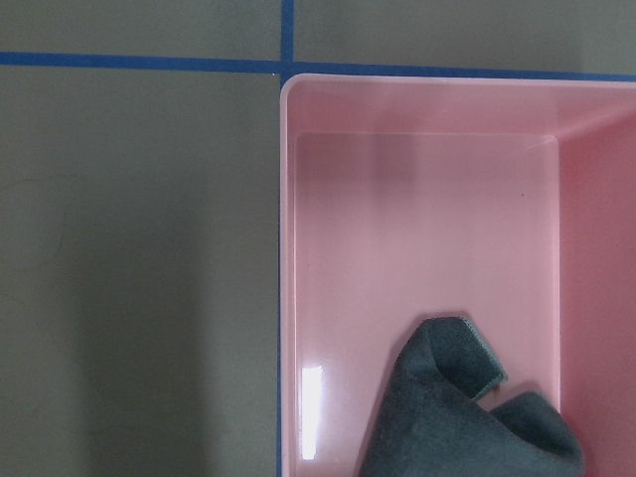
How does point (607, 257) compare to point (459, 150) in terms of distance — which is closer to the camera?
point (607, 257)

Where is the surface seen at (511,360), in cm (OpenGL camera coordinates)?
(16.1, -10.4, -38.6)

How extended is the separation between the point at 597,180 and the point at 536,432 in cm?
20.2

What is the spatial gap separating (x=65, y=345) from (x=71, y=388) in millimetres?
34

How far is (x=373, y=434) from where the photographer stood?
36.3cm

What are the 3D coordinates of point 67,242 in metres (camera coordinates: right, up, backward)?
(-0.196, -0.005, -0.356)

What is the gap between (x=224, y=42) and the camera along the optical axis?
365 millimetres

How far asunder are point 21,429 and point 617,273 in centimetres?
46.3

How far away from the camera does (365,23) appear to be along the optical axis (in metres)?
0.375

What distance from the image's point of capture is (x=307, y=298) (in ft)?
1.215

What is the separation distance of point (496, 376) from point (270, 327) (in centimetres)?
18.9

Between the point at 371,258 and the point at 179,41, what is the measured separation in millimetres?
230

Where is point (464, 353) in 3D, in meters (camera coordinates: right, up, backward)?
(0.118, -0.095, -0.374)

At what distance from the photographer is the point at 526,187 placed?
38.6 cm

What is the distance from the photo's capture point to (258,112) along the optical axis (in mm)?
368

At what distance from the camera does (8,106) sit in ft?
1.153

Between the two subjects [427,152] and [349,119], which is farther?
[427,152]

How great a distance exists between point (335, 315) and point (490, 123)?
0.194 m

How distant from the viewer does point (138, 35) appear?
0.359 meters

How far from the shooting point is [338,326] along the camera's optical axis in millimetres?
372

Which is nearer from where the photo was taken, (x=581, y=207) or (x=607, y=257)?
(x=607, y=257)
